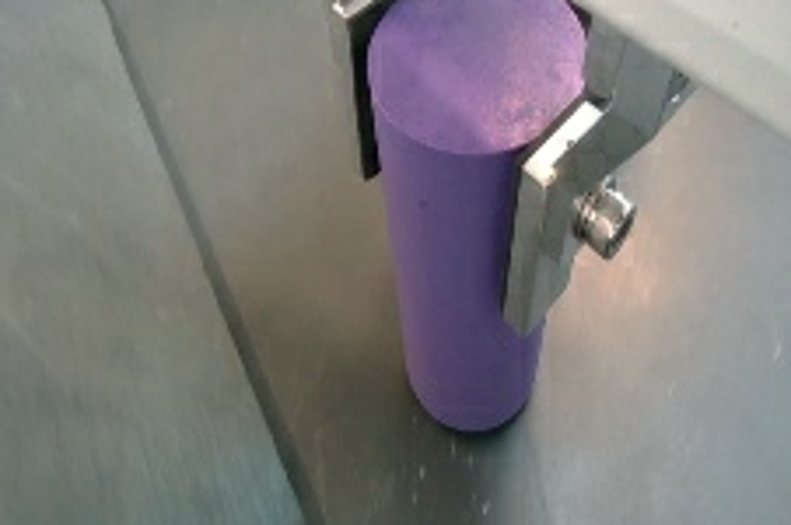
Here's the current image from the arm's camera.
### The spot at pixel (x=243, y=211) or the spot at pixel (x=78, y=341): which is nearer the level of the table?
spot at pixel (x=243, y=211)

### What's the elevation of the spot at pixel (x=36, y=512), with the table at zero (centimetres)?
6.2

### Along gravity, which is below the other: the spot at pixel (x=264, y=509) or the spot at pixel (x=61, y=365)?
spot at pixel (x=264, y=509)

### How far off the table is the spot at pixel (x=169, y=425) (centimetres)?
3.6

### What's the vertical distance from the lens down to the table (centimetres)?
18.4

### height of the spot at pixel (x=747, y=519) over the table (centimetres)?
0.0

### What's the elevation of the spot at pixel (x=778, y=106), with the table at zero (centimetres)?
14.0

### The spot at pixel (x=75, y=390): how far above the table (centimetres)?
5.2

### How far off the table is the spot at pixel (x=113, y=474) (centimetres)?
4.9

